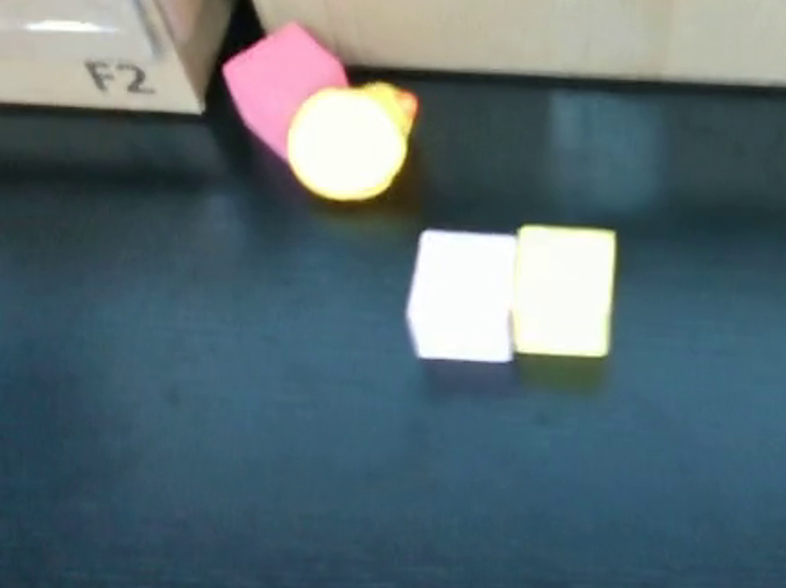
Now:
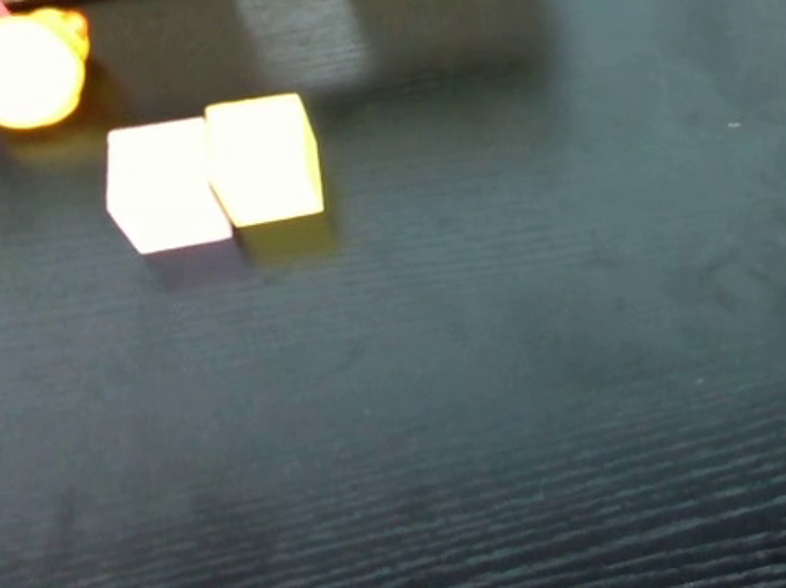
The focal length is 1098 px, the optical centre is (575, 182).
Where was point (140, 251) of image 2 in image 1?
[421, 355]
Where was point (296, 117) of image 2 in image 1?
[607, 258]
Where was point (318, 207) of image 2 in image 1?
[601, 352]
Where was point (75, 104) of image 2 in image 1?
[387, 185]
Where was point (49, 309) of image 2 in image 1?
[322, 394]
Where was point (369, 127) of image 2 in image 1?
[668, 275]
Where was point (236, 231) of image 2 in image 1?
[516, 356]
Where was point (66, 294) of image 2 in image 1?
[341, 382]
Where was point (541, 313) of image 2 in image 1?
out of view
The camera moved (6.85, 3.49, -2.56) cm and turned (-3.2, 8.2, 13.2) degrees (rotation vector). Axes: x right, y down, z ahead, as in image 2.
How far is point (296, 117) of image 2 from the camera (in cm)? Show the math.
Same point in image 1: (607, 258)
Lens distortion: small
With the camera's turn undone = (607, 258) rotated by (3.2, -8.2, -13.2) degrees = (460, 206)
Parallax in x = 460 - 296 = 164 px
Pixels from centre = 460 - 575 = -115 px
Depth = (focal length * move right - pixels from centre * move ahead) / parallax = (1098 * 6.85 - (-115) * (-2.56)) / 164 = (7521.3 - 294.4) / 164 = 7226.9 / 164 = 44.1 cm
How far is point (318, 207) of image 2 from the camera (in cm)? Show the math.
Same point in image 1: (601, 352)
Lens distortion: small
With the camera's turn undone = (601, 352) rotated by (3.2, -8.2, -13.2) degrees = (476, 298)
Parallax in x = 476 - 318 = 158 px
Pixels from centre = 476 - 575 = -99 px
Depth = (focal length * move right - pixels from centre * move ahead) / parallax = (1098 * 6.85 - (-99) * (-2.56)) / 158 = (7521.3 - 253.44) / 158 = 7267.86 / 158 = 46.0 cm
